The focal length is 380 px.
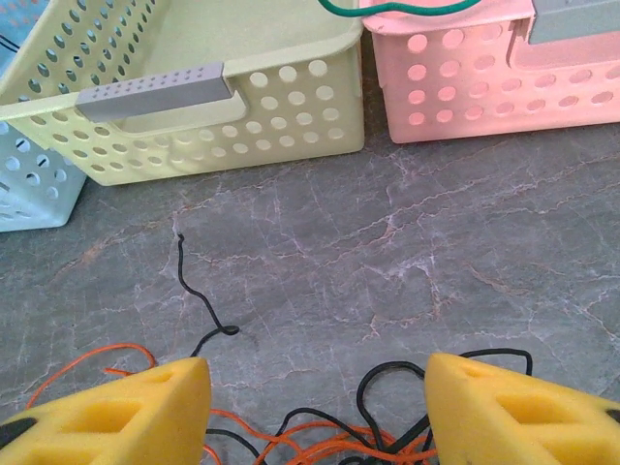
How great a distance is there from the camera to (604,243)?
174mm

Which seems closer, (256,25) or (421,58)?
(421,58)

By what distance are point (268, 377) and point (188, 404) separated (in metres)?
0.107

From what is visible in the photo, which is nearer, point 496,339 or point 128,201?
point 496,339

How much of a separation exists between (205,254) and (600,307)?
0.200 meters

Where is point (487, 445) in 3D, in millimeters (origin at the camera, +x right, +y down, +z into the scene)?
(29, 36, 62)

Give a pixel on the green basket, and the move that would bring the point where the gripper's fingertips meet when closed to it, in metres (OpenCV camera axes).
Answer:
(292,108), offset (-0.012, -0.098, 0.104)

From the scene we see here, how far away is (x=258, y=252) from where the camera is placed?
0.219 metres

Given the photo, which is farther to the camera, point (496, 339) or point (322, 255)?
point (322, 255)

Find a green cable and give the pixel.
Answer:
[334, 11]

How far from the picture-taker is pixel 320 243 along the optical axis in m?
0.211

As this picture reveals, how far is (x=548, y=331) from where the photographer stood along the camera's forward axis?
6.38 inches

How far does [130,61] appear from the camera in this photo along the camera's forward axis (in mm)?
319

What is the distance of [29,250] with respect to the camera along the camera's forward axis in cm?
26.7

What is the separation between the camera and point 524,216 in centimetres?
19.0

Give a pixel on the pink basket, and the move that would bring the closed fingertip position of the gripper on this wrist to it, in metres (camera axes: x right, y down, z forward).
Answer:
[465,92], offset (0.074, -0.102, 0.091)

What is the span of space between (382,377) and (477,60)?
147 millimetres

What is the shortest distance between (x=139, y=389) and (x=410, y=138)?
191 millimetres

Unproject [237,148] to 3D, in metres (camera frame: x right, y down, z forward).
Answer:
(-0.046, -0.049, 0.230)

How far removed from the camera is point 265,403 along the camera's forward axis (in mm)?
176
